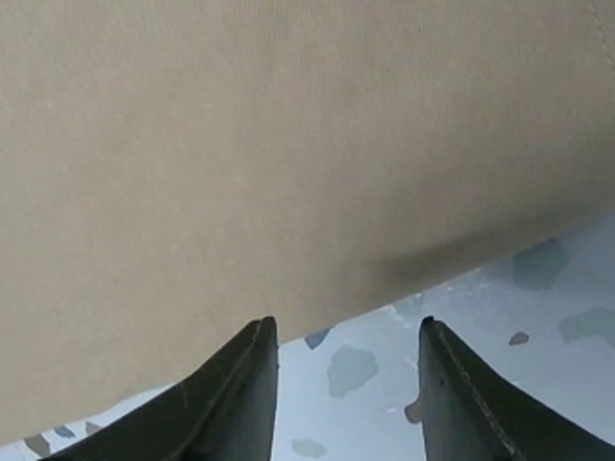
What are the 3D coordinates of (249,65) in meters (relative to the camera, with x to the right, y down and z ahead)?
(-0.014, -0.039, 0.169)

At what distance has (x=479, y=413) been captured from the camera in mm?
91

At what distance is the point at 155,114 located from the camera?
7.43 inches

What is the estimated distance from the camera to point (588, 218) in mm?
143

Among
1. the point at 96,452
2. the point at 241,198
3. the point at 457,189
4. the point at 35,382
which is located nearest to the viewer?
the point at 96,452

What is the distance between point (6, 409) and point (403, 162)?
8.02 inches

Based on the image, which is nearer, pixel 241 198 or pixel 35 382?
pixel 241 198

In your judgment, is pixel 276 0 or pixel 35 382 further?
pixel 35 382

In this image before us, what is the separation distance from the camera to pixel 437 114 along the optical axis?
151 mm

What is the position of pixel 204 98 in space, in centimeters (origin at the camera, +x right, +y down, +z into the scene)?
(-2.5, -3.3, 17.9)

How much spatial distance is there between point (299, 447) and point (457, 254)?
8.6 cm

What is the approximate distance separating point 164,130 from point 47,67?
4.1cm

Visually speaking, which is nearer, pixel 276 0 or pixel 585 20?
pixel 585 20

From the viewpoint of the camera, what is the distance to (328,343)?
19.0 centimetres

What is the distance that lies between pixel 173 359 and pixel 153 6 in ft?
0.345

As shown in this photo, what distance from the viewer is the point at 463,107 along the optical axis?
148 mm

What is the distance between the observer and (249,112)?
174 mm

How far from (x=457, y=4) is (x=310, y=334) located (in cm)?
9.4

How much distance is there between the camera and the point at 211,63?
174mm

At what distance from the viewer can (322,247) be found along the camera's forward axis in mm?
179

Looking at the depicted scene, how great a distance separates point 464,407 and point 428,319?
0.188 ft

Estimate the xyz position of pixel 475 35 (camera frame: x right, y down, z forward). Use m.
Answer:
(0.034, -0.039, 0.141)

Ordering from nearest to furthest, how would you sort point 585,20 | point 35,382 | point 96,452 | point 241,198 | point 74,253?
point 96,452 < point 585,20 < point 241,198 < point 74,253 < point 35,382
